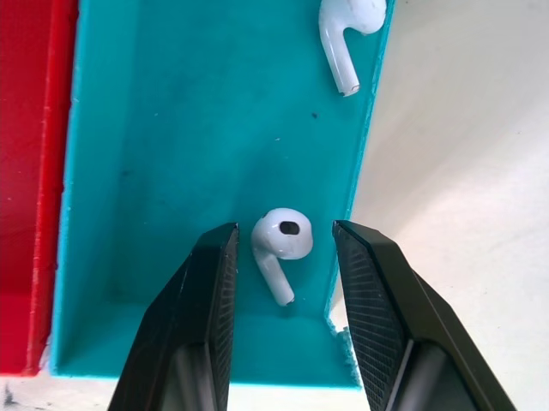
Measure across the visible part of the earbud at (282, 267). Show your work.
True span ≈ 3.5 cm
Opposite edges: (282, 208), (282, 306)
Span in the image = 306 − 208 = 98 px
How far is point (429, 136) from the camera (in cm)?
12.8
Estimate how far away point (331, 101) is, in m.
0.115
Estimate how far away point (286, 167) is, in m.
0.118
